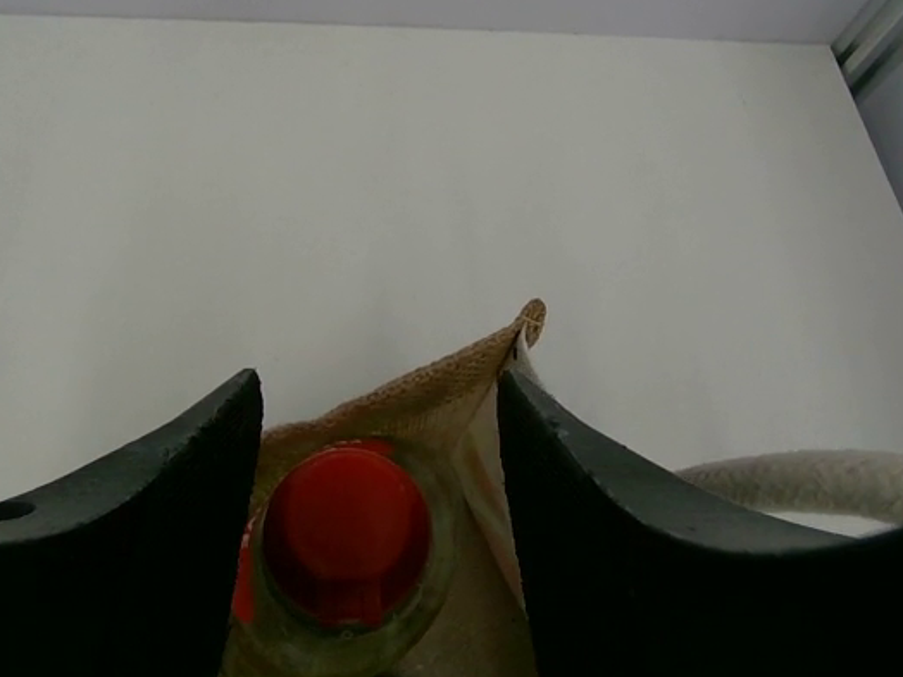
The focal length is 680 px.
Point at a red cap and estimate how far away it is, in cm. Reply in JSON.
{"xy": [347, 519], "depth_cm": 12.0}
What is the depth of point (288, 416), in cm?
32.5
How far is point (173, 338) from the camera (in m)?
0.340
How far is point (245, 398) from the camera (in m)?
0.130
